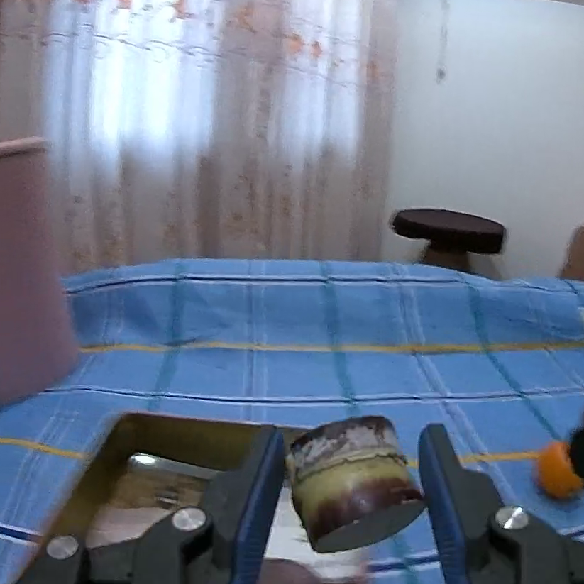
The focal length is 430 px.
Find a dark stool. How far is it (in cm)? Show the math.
Pixel: (455, 237)
Edge pixels: (391, 226), (500, 250)
Apparent size = sqrt((500 - 391)^2 + (250 - 226)^2) = 112 px
Physical size: about 57.2 cm
Depth = focal length * physical size / apparent size = 430 * 57.2 / 112 = 219.6 cm
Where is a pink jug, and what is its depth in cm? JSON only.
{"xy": [2, 301], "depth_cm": 26.7}
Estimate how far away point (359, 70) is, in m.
1.965
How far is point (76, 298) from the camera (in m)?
0.410
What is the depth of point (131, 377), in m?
0.347
